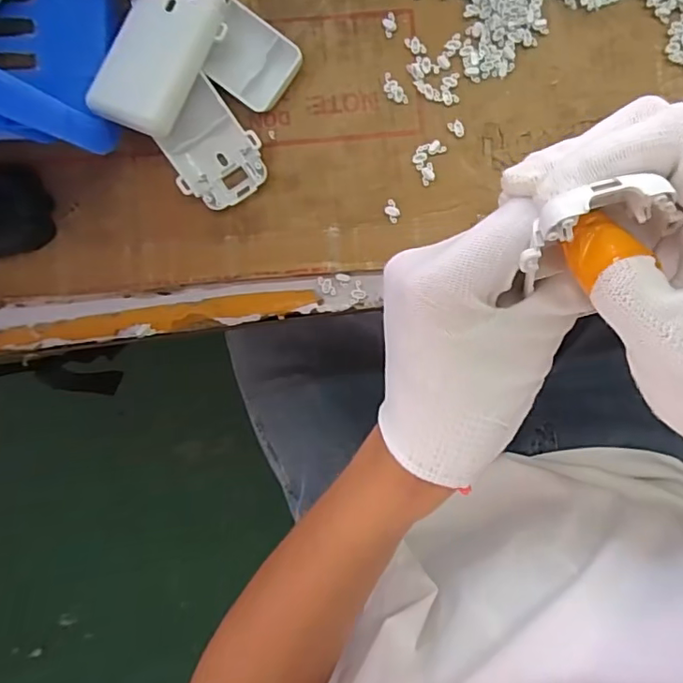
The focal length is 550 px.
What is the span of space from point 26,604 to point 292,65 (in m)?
1.18

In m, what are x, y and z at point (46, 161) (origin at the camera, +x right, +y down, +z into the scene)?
(-0.174, -0.114, 0.358)

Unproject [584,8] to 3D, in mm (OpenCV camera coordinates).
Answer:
(149, -205, 294)

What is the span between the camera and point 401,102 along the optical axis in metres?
0.32

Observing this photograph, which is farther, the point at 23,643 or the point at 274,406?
the point at 23,643

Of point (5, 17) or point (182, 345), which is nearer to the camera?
point (5, 17)

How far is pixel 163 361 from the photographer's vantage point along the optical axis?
113.2cm

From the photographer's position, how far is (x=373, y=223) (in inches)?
13.12

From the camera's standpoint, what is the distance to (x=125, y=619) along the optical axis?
113.5cm

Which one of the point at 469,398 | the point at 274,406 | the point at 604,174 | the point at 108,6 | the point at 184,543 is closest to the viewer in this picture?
the point at 604,174

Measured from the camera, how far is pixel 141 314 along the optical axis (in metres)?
0.36

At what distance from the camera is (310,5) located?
1.057 feet

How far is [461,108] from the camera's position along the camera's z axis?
0.32 meters

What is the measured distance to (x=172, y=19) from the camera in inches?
11.82

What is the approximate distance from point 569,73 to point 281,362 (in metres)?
0.36

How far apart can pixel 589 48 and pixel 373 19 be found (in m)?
0.14

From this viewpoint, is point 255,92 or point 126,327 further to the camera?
point 126,327

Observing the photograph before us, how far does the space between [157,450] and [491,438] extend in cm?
102.4

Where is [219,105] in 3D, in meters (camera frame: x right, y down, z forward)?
(-0.068, -0.141, 0.322)

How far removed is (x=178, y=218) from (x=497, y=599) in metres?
0.33

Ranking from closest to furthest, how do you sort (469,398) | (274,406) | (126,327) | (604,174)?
(604,174) < (469,398) < (126,327) < (274,406)

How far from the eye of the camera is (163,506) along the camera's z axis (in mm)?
1142

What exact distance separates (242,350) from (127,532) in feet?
2.41
